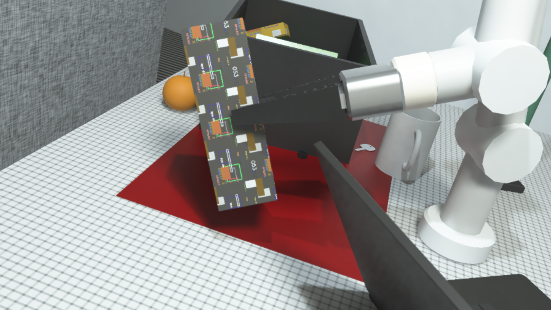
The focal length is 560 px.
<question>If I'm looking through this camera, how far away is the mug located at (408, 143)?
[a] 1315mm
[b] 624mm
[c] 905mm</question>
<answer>[c]</answer>
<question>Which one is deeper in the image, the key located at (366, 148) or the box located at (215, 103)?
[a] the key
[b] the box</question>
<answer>[a]</answer>
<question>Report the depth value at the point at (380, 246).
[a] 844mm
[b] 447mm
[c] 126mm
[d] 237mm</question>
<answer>[b]</answer>
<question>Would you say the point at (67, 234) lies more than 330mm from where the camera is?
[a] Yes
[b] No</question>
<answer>[a]</answer>
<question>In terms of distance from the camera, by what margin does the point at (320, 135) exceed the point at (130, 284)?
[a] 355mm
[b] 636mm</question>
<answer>[a]</answer>
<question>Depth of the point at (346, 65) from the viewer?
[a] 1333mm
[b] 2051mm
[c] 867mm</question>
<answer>[c]</answer>
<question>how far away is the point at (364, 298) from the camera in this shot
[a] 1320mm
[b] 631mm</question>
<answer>[b]</answer>
